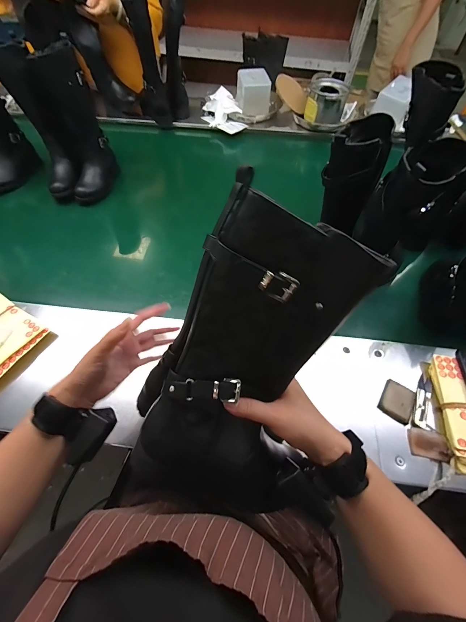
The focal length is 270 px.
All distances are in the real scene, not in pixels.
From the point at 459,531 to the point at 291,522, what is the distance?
960 millimetres

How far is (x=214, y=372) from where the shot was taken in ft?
0.89

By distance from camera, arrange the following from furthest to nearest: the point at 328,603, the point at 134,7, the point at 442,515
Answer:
the point at 442,515 → the point at 134,7 → the point at 328,603

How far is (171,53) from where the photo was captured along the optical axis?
0.91 m

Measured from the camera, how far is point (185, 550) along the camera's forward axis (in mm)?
200

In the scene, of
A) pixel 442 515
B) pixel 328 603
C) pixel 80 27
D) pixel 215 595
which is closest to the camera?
pixel 215 595

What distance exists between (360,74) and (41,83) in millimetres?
2081

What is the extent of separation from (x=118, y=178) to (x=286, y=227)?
820 mm

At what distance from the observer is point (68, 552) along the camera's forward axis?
8.37 inches

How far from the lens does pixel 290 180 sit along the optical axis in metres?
1.15

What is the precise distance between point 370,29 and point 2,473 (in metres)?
2.62

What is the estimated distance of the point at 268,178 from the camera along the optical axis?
3.858 feet

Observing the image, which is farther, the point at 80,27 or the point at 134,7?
the point at 80,27

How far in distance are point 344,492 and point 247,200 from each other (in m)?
0.30

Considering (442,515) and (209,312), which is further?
(442,515)

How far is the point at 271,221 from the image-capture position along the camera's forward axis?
0.679 feet

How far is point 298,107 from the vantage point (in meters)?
1.01

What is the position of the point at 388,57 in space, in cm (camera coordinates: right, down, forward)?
(81.6, -133.3, 140.1)

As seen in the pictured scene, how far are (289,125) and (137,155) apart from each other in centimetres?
62.6

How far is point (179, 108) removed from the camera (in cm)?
102.4

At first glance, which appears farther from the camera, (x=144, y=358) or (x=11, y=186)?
(x=11, y=186)

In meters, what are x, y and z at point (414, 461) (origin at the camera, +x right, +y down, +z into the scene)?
(0.286, 0.236, 0.419)

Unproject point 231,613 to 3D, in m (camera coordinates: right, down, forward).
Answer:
(-0.001, 0.202, 0.178)
